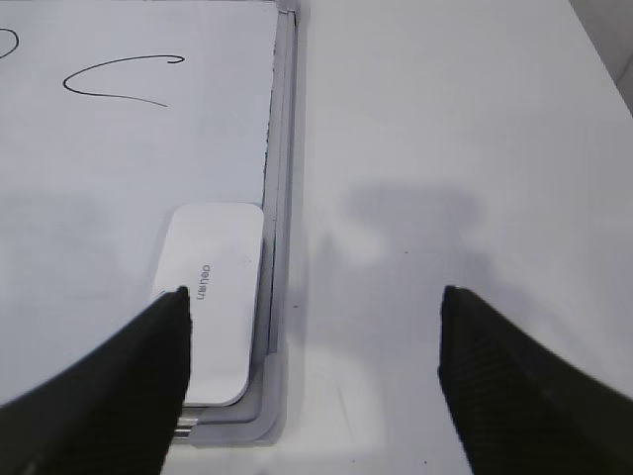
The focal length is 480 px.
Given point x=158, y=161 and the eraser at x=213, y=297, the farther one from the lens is point x=158, y=161.
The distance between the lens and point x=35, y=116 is 412 mm.
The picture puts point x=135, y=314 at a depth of 312 mm.
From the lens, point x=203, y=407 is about 266 mm away.
